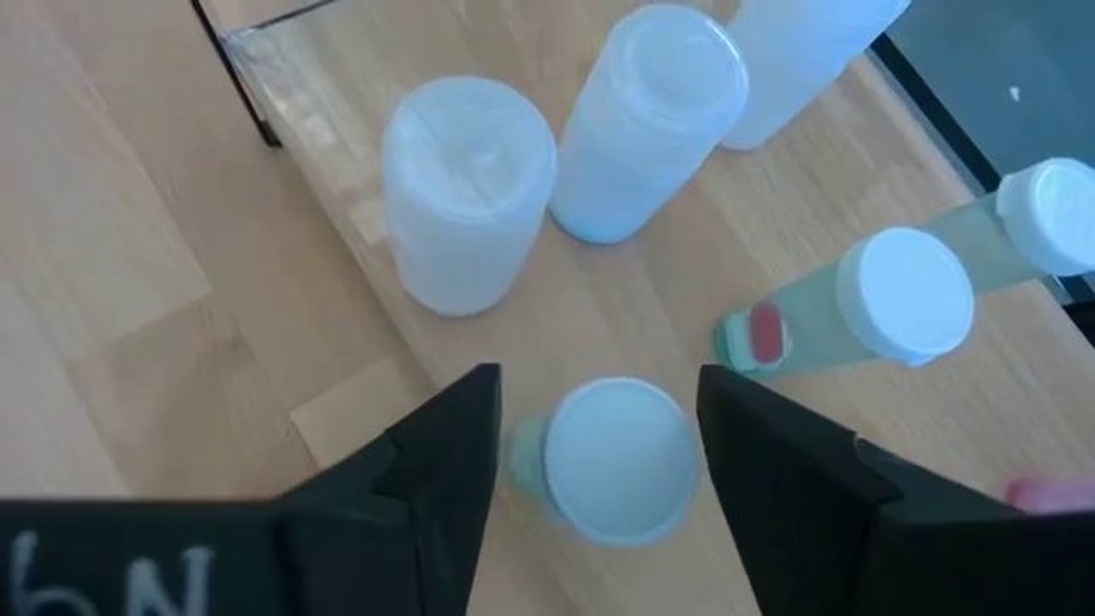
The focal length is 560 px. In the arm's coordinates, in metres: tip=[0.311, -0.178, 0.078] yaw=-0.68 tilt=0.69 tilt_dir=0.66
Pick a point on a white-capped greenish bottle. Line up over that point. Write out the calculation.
White-capped greenish bottle: at (603, 462)
Where the gripper would land: (598, 400)
Error right in the image ~ -0.005 m
Error up in the image ~ -0.013 m
Image right, in the arm's axes = (cos(yaw), sin(yaw)) = (cos(-0.68), sin(-0.68)) = (0.778, -0.629)
Image up, in the arm's axes = (-sin(yaw), cos(yaw)) = (0.629, 0.778)
Move = error right * image right + error up * image up = -0.005 * (0.778, -0.629) + (-0.013) * (0.629, 0.778) = (-0.012, -0.007) m
Goal = tip + move = (0.311, -0.178) + (-0.012, -0.007) = (0.299, -0.185) m
Length of the move = sqrt((-0.012)**2 + (-0.007)**2) = 0.014 m
Lined up before moving (within 0.02 m)? 0.014 < 0.02, so yes
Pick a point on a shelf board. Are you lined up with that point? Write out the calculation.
Shelf board: at (666, 300)
Where the gripper would land: (598, 400)
Error right in the image ~ 0.033 m
Error up in the image ~ 0.036 m
Image right, in the arm's axes = (cos(yaw), sin(yaw)) = (cos(-0.68), sin(-0.68)) = (0.778, -0.629)
Image up, in the arm's axes = (-sin(yaw), cos(yaw)) = (0.629, 0.778)
Move = error right * image right + error up * image up = 0.033 * (0.778, -0.629) + 0.036 * (0.629, 0.778) = (0.048, 0.007) m
Goal = tip + move = (0.311, -0.178) + (0.048, 0.007) = (0.359, -0.171) m
Length of the move = sqrt(0.048**2 + 0.007**2) = 0.049 m
Lined up (within 0.02 m)? 0.049 >= 0.02, so no
